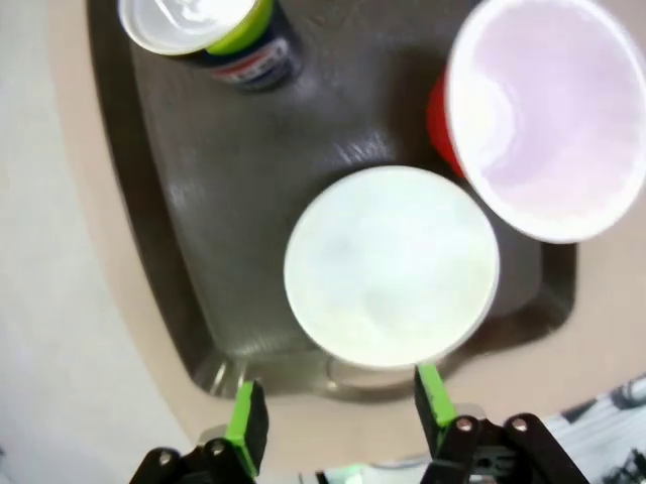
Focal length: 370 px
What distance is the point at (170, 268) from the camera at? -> 236mm
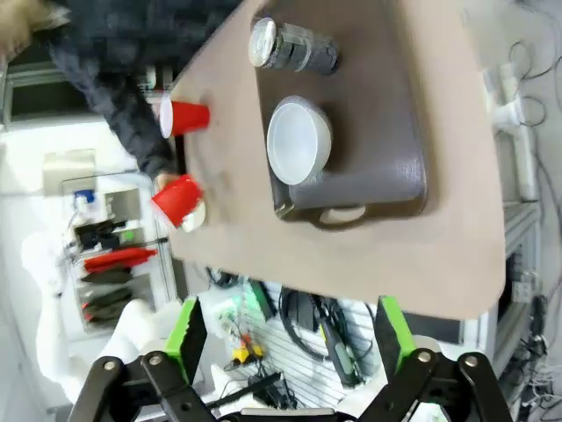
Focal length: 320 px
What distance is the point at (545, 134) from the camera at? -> 823mm
